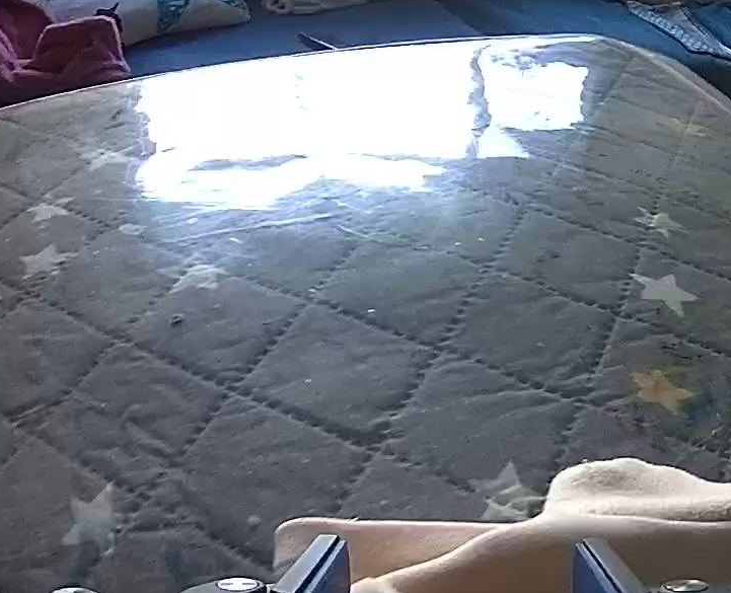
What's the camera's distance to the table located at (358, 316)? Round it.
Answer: Somewhere near 29 cm.
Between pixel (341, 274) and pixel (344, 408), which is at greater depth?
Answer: Pixel (341, 274).
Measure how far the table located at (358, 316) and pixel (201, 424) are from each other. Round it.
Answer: About 7 cm.
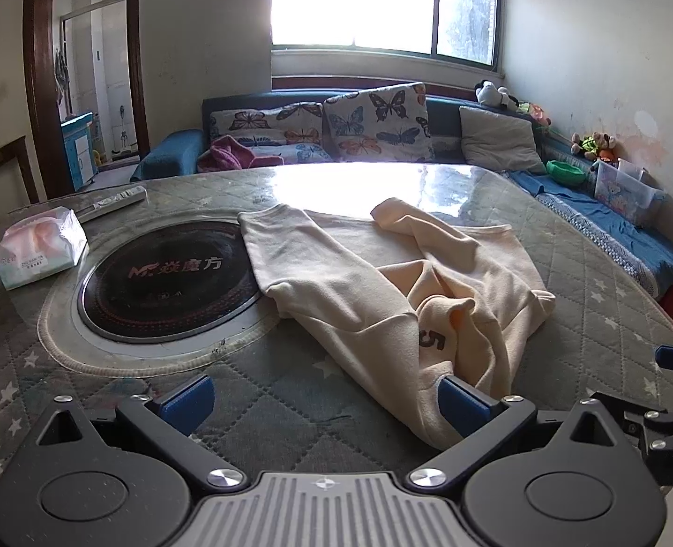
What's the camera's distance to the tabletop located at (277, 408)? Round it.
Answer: Somewhere near 22 cm.
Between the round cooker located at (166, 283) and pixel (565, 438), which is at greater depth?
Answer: The round cooker located at (166, 283).
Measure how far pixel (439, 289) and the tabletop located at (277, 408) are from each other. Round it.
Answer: About 17 cm.
